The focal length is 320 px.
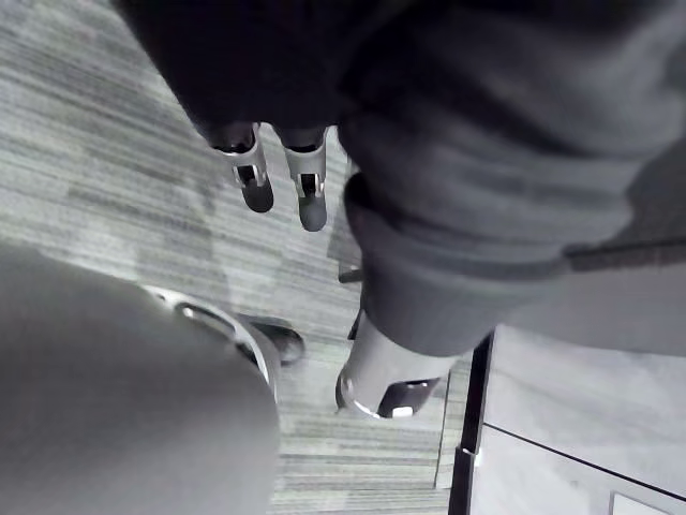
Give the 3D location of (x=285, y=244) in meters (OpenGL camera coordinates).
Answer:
(-0.115, 0.044, -0.569)

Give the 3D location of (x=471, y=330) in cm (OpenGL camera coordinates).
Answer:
(3.4, -1.8, -9.2)

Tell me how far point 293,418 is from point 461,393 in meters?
0.429

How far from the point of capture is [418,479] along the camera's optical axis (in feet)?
2.356

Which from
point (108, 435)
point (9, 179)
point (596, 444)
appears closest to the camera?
point (108, 435)

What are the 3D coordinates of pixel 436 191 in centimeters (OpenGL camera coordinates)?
(1.7, 1.6, -6.6)

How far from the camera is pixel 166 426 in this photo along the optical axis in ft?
0.329

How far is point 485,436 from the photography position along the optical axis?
30.60 inches

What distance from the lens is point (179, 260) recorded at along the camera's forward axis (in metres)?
0.497

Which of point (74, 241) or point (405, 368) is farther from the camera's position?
point (74, 241)

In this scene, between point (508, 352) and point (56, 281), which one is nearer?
point (56, 281)

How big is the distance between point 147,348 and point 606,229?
0.131m

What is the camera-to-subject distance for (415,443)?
71.4 cm

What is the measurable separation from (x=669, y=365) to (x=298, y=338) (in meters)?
0.611

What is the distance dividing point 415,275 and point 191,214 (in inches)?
20.15

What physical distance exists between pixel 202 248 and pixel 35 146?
24.9cm

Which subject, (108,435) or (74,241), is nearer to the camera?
(108,435)

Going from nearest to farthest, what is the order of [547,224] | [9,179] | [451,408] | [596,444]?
[547,224]
[9,179]
[596,444]
[451,408]

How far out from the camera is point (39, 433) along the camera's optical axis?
0.074 m

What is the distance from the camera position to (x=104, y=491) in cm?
8.0

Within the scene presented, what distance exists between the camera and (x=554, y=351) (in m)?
0.683

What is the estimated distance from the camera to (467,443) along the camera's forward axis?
31.00 inches

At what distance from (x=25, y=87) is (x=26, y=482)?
0.597m
